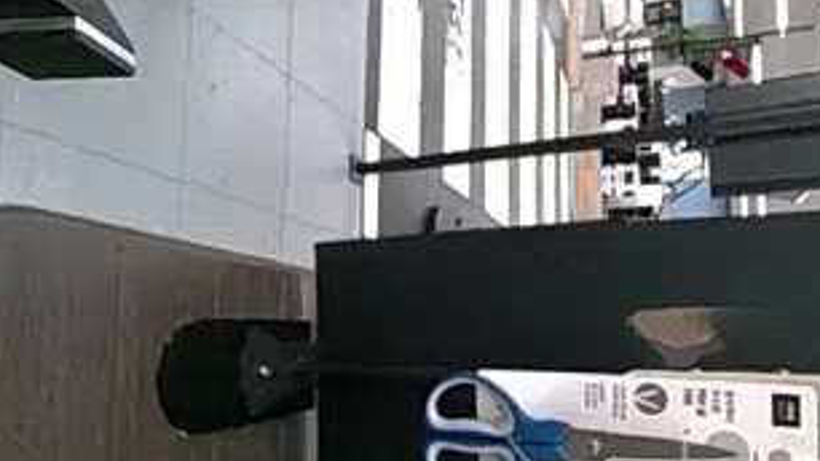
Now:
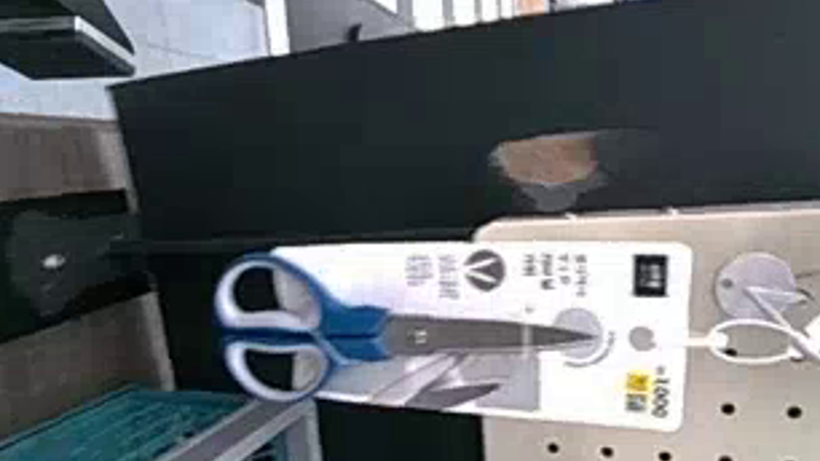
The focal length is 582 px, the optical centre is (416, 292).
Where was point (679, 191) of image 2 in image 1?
[786, 359]
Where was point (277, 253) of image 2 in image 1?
[481, 373]
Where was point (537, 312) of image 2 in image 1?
[693, 433]
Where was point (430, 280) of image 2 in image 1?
[603, 403]
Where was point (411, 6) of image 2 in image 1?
[482, 196]
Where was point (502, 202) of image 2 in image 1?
[637, 356]
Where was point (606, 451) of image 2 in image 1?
out of view
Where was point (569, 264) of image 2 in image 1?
[720, 397]
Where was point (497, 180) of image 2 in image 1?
[633, 339]
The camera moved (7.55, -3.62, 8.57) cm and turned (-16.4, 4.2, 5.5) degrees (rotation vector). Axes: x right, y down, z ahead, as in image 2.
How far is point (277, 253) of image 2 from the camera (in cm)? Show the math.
Match in image 1: (481, 373)
Lens distortion: small
With the camera's turn undone = (481, 373) rotated by (16.4, -4.2, -5.5) degrees = (437, 201)
Disparity in x = 437 − 277 = 160 px
Pixels from centre = 437 − 416 = 21 px
Depth = (focal length × move right − pixels from centre × move ahead) ÷ disparity = (582 × 7.55 − 21 × 8.57) ÷ 160 = (4394.1 − 179.97) ÷ 160 = 4214.13 ÷ 160 = 26.3 cm
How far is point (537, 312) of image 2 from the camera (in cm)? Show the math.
Match in image 1: (693, 433)
Lens distortion: small
With the camera's turn undone = (693, 433) rotated by (16.4, -4.2, -5.5) degrees = (641, 239)
Disparity in x = 641 − 537 = 104 px
Pixels from centre = 641 − 416 = 225 px
Depth = (focal length × move right − pixels from centre × move ahead) ÷ disparity = (582 × 7.55 − 225 × 8.57) ÷ 104 = (4394.1 − 1928.25) ÷ 104 = 2465.85 ÷ 104 = 23.7 cm
